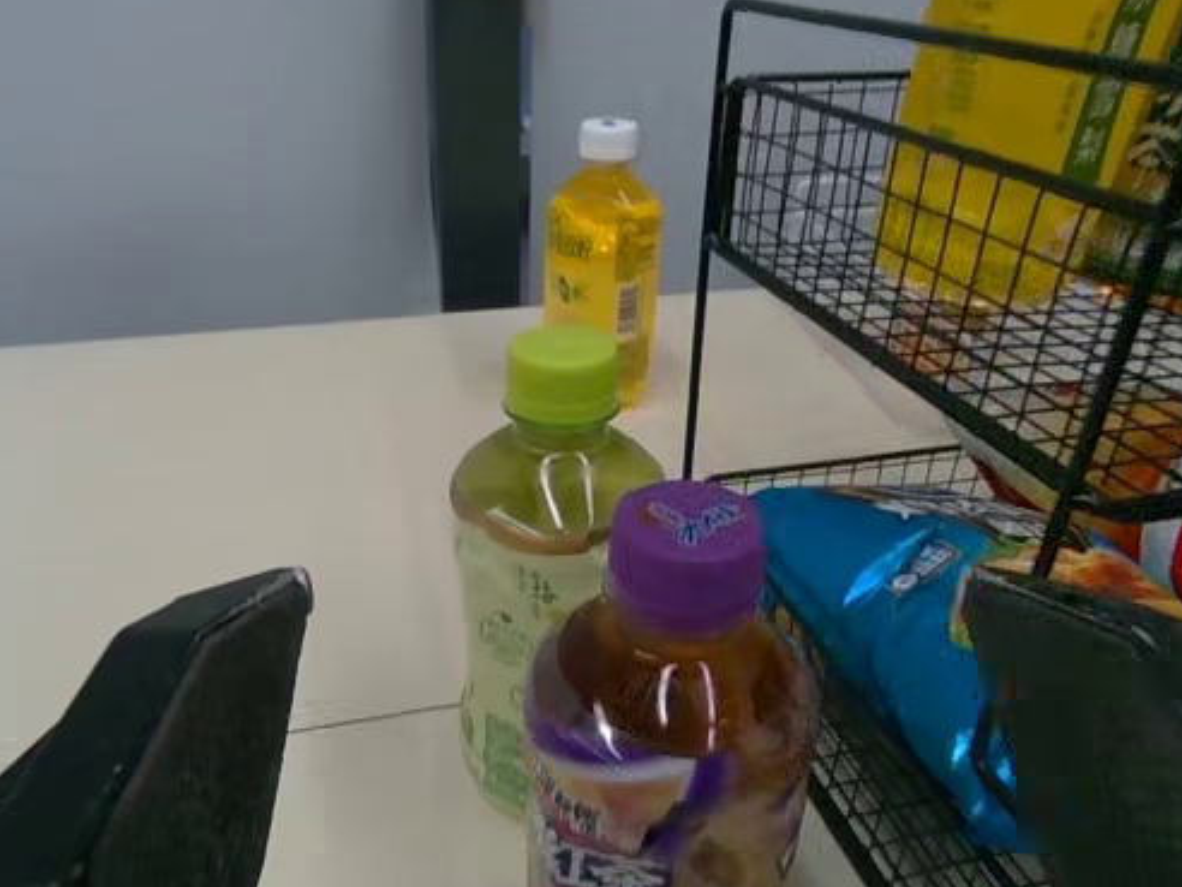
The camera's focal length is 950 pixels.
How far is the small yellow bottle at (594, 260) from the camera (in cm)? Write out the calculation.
Actual size ≈ 6.3 cm
Edges: (546, 258), (659, 263)
Size in the image = √((659 - 546)² + (263 - 258)²) = 113 px
Distance = focal length · actual size / size in the image = 950 · 6.3 / 113 = 53.0 cm
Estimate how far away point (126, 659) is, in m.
0.08
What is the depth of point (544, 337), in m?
0.25
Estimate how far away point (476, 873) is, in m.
0.29
